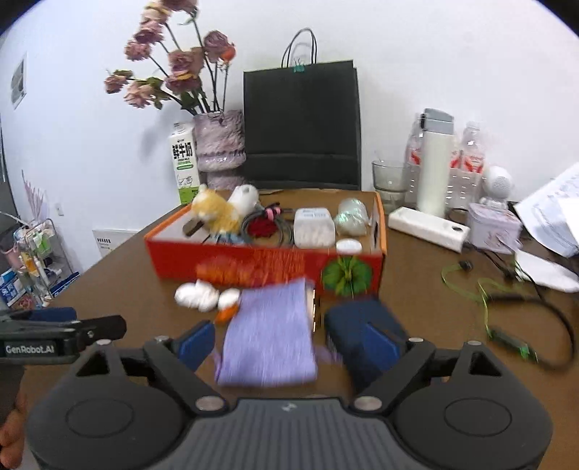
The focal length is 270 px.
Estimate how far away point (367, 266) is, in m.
0.279
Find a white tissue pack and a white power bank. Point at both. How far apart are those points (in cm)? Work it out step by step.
White tissue pack: pixel (313, 228), depth ~ 41.6 cm
White power bank: pixel (428, 228), depth ~ 42.0 cm
Difference in the image plane ~ 20.3 cm
Depth difference = 42.0 - 41.6 = 0.4 cm
Distance = sqrt(difference in the image plane**2 + depth difference**2) = sqrt(20.3**2 + 0.4**2) = 20.3 cm
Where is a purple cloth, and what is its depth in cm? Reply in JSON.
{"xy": [269, 336], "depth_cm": 25.1}
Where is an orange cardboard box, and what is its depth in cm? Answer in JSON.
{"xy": [253, 264], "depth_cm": 31.6}
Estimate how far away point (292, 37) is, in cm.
47.8
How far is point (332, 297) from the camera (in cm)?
31.4
